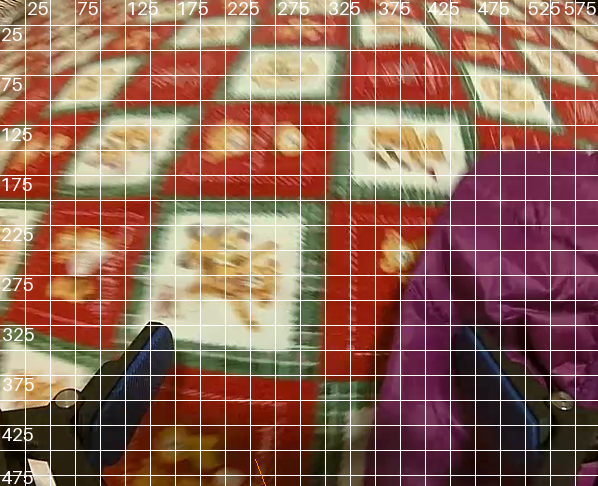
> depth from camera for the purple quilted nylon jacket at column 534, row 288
Roughly 0.116 meters.
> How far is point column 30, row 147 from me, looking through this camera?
Roughly 0.248 meters.
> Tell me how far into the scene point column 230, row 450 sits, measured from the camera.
Roughly 0.124 meters.
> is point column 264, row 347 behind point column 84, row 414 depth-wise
Yes.
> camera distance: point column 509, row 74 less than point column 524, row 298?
No.
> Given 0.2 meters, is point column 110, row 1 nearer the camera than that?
No.
